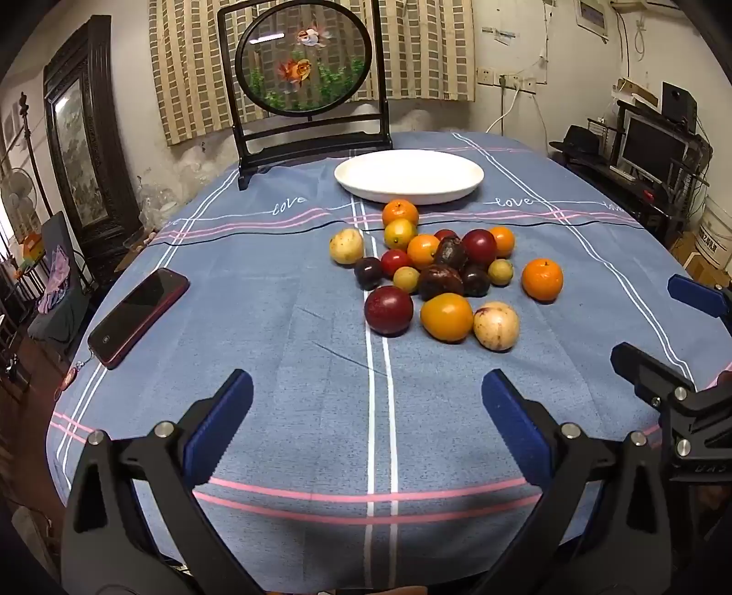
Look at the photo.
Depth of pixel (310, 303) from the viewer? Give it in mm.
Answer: 262
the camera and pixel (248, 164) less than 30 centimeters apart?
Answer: no
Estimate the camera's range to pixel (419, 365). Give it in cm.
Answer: 20.3
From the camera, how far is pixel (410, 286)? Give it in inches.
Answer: 10.0
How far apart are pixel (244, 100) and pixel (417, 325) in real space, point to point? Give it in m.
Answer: 1.183
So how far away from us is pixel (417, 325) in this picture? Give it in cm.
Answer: 23.1
